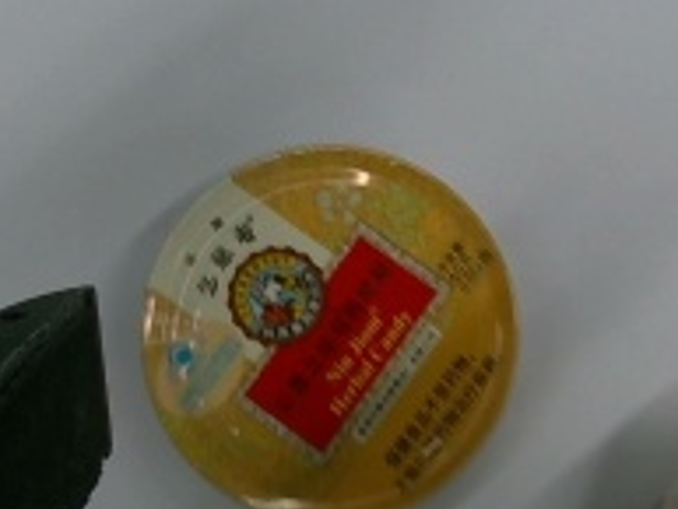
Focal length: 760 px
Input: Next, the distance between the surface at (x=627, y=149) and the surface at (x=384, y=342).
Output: 7.2 cm
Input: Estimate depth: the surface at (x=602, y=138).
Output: 16.6 cm
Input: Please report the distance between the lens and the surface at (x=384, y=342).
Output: 14.1 cm
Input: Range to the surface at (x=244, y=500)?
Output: 13.9 cm
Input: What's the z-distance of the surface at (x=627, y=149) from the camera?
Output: 16.6 cm
